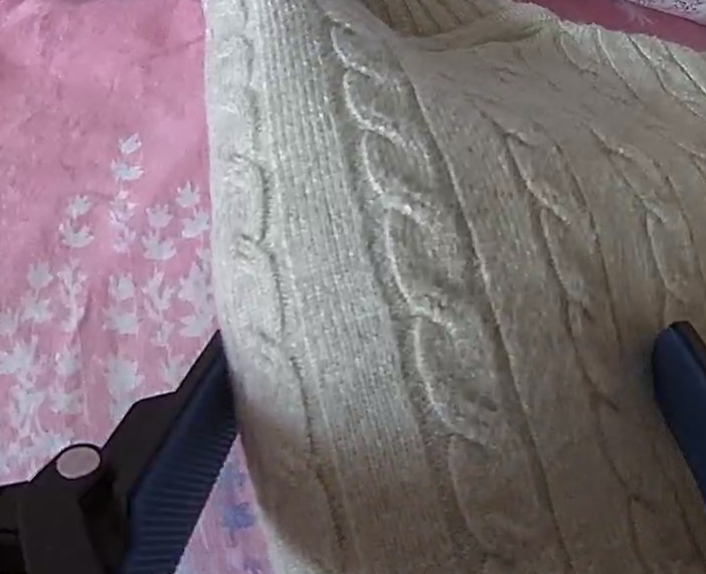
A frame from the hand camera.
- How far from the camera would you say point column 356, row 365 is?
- ~9.2 centimetres.
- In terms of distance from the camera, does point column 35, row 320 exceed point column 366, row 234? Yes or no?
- Yes.
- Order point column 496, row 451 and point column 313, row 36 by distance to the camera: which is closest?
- Point column 496, row 451.
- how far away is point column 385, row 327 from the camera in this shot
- ~9.4 centimetres.
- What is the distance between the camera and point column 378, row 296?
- ~9.6 centimetres.
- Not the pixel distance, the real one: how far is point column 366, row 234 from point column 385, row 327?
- ~1.6 centimetres.
